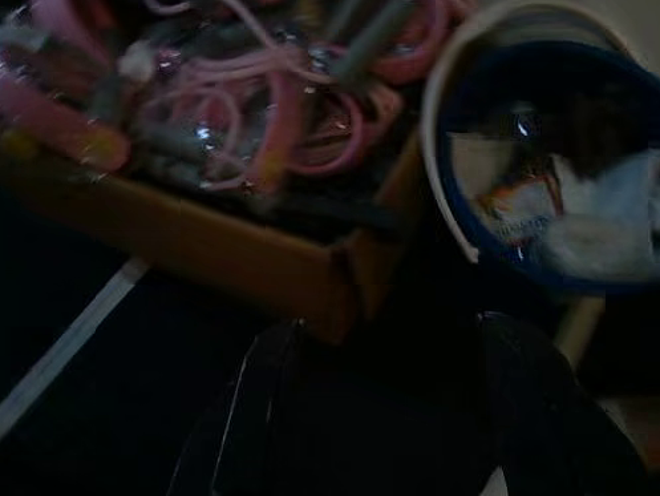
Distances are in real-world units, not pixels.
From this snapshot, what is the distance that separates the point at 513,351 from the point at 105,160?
1.572 feet

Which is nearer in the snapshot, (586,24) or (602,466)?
(602,466)

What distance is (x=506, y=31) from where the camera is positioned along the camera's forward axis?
1.942 feet

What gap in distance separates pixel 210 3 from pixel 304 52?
98 mm

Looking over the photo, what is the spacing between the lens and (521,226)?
0.561 metres

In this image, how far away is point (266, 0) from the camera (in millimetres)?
500

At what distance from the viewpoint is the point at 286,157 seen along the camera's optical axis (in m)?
0.507

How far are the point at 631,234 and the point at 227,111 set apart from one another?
1.359 ft

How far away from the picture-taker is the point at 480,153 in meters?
0.611

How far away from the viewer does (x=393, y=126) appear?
55.3 centimetres

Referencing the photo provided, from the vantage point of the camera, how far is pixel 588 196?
562mm

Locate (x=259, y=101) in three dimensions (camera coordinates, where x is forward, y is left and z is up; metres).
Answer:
(0.505, 0.065, 0.136)

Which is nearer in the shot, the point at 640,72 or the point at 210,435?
the point at 210,435

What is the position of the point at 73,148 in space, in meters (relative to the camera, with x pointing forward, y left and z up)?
(0.487, 0.228, 0.089)

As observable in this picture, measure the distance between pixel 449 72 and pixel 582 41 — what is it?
16.7 centimetres

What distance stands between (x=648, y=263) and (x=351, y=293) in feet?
0.979

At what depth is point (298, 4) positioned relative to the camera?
20.19 inches

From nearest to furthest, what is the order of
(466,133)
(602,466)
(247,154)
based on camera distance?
(602,466), (247,154), (466,133)

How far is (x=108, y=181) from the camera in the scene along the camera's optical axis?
510mm

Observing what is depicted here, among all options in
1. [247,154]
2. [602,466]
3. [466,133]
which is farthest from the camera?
[466,133]

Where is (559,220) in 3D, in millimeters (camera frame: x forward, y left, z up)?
(550, -239, 29)

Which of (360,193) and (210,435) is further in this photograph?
(360,193)

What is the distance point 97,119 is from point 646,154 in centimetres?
54.4
